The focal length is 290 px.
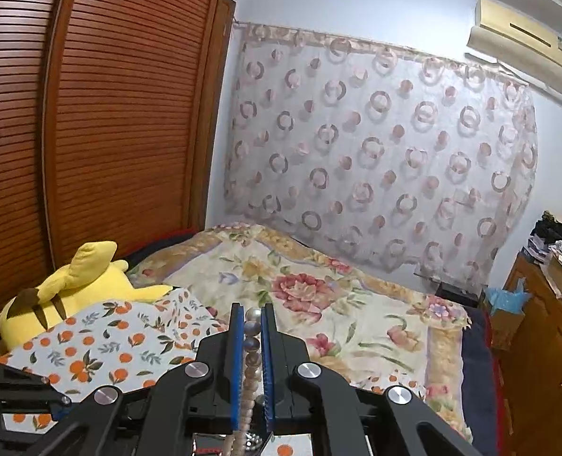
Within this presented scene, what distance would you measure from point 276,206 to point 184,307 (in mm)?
1559

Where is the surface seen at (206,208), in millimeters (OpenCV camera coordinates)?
(-624, -165, 2405)

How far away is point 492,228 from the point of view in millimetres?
1616

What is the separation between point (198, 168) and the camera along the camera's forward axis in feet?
4.690

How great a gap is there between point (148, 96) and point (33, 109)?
0.453 meters

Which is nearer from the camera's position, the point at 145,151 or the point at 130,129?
the point at 130,129

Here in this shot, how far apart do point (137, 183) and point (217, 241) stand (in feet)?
1.493

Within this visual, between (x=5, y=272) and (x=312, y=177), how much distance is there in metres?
1.910

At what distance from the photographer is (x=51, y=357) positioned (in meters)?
0.314

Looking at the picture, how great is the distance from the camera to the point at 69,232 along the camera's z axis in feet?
2.541

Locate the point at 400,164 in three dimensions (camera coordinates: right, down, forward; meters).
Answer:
(0.811, -0.429, 1.829)

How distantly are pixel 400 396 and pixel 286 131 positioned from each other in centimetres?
213.4

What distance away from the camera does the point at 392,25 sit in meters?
1.569

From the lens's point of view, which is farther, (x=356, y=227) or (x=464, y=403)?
(x=356, y=227)

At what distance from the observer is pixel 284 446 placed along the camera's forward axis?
0.298 metres

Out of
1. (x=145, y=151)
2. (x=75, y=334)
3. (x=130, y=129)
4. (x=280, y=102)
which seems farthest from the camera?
(x=280, y=102)

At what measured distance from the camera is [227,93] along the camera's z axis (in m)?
2.109

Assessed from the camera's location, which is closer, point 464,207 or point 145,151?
point 145,151

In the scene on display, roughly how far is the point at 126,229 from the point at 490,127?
7.128 ft

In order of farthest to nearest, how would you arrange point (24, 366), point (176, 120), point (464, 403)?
point (176, 120)
point (464, 403)
point (24, 366)

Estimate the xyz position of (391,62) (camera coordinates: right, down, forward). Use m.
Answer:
(0.774, -1.125, 1.646)

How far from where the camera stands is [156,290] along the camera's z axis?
727mm

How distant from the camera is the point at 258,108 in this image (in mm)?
2087
